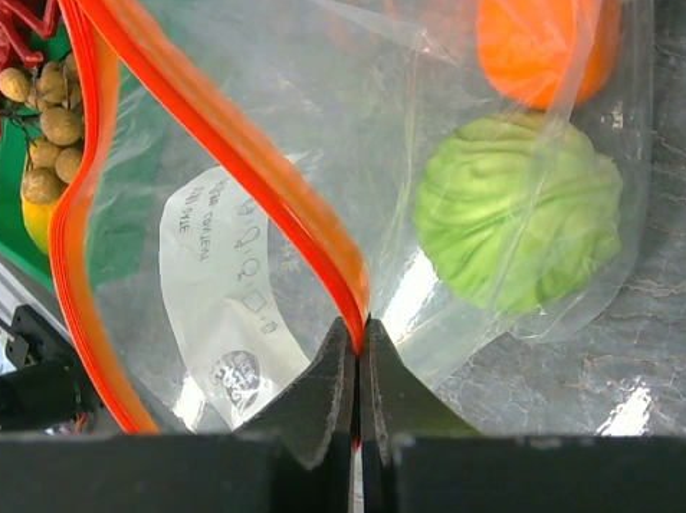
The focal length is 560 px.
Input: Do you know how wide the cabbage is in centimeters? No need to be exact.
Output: 9
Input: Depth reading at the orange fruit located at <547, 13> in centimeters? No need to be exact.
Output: 24
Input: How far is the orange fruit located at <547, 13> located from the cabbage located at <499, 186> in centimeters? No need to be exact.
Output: 7
